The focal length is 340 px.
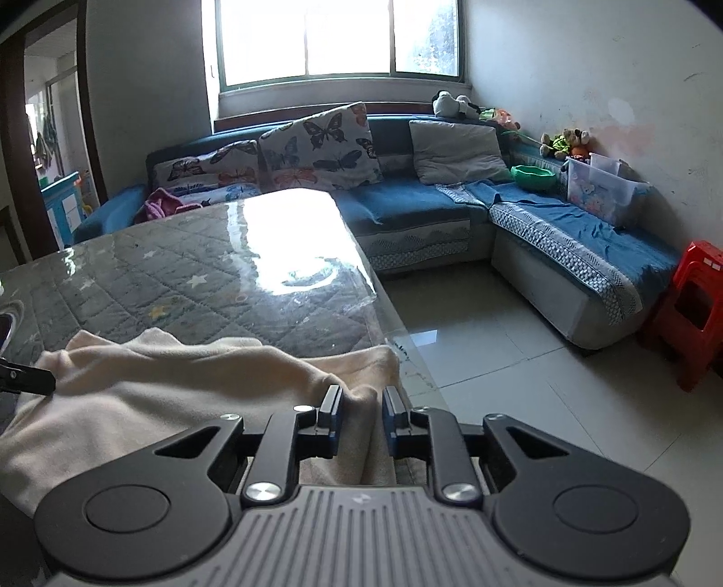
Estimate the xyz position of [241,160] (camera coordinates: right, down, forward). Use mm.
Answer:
(-647, -797, 1532)

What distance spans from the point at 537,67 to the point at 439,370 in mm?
2082

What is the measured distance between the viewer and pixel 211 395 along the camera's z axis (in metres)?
0.175

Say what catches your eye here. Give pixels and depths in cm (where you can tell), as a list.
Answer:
- blue sofa (564, 235): 112.2 cm
- red stool (691, 311)
- window (339, 40)
- tiled floor (497, 342): 118.4 cm

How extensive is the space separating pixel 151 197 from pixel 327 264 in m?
1.482

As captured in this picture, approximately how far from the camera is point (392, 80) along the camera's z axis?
7.114ft

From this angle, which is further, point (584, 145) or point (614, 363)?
point (584, 145)

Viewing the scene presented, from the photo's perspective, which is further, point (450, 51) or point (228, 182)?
point (450, 51)

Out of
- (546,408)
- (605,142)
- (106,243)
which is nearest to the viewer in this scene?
(106,243)

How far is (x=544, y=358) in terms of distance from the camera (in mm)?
1101

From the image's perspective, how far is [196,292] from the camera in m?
0.294

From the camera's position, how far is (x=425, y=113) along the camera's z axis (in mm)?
2068

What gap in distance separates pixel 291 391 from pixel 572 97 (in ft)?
7.243

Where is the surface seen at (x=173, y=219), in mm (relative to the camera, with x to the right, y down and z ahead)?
(-328, -160, 487)

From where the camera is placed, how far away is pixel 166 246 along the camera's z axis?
15.52 inches

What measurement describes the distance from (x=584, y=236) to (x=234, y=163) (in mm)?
1698

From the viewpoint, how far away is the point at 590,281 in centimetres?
94.5

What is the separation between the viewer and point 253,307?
0.270 m
